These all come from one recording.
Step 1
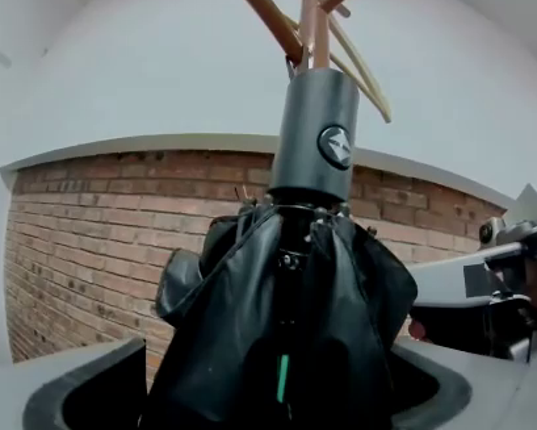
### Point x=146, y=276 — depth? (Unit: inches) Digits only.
22.2

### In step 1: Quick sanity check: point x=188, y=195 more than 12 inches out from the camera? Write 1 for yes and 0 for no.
1

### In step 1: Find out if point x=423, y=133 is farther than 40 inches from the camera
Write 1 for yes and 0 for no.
0

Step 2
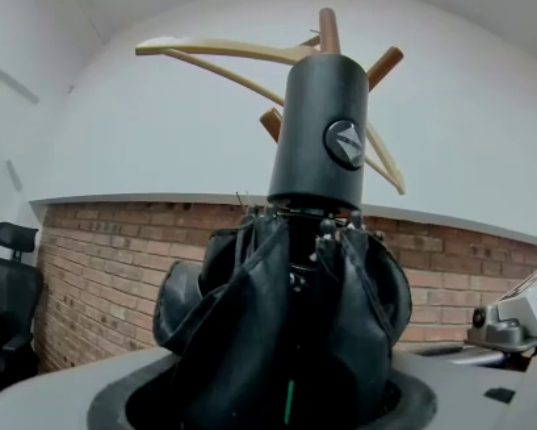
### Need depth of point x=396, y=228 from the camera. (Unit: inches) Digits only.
23.2

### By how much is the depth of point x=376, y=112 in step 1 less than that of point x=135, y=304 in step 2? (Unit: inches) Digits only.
6.3

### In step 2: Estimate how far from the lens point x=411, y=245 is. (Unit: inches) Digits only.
22.2

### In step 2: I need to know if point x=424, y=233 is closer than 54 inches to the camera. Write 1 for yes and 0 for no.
1

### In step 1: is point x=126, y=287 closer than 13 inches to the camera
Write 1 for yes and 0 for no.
0

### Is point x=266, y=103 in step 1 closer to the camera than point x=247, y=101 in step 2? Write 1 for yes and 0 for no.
1

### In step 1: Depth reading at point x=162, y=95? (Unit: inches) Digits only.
20.9

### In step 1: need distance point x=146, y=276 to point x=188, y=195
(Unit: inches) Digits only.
11.9

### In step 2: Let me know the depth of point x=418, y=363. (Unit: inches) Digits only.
2.1

